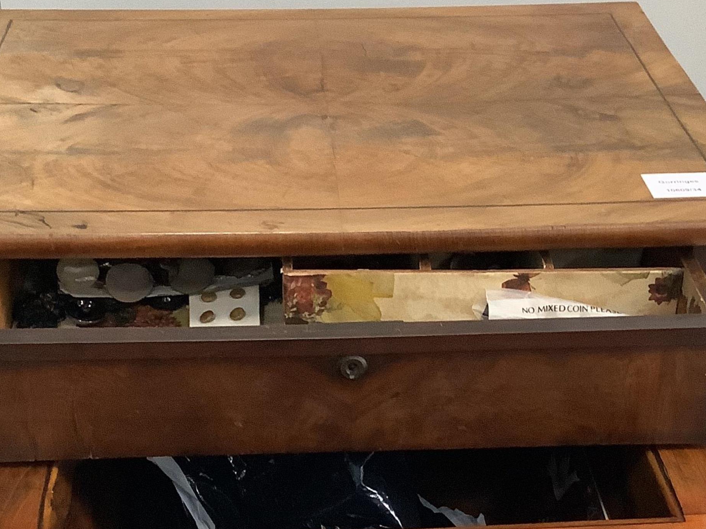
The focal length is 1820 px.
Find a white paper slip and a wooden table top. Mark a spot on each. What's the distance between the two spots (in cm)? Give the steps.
White paper slip: at (541, 307), depth: about 125.5 cm
Wooden table top: at (314, 135), depth: about 129.5 cm
Difference in the image plane: about 20.1 cm
Depth difference = 129.5 - 125.5 = 4.0 cm
Distance = sqrt(difference in the image plane^2 + depth difference^2) = sqrt(20.1^2 + 4.0^2) = 20.5 cm
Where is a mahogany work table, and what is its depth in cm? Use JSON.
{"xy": [337, 381], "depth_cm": 121.3}
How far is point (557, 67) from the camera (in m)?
1.41
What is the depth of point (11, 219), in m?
1.20
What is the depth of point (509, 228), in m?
1.20
